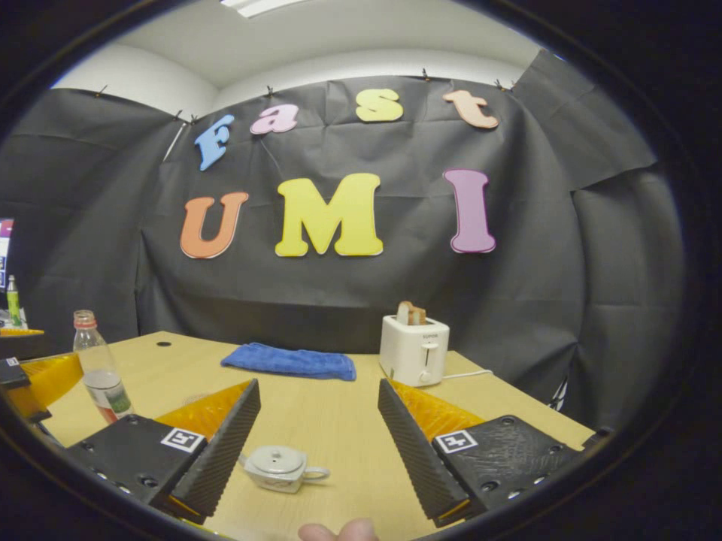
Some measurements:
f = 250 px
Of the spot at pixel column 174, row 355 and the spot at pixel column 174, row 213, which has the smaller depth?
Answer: spot at pixel column 174, row 355
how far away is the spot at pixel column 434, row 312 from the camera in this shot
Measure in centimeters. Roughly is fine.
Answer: 70
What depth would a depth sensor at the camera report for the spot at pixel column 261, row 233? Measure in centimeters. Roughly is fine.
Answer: 75
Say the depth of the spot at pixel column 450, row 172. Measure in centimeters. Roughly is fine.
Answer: 66
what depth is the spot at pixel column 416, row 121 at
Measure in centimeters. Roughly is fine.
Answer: 75
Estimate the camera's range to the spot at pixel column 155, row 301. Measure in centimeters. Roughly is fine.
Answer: 73
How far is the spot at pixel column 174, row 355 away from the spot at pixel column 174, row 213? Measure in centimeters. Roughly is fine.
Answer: 70
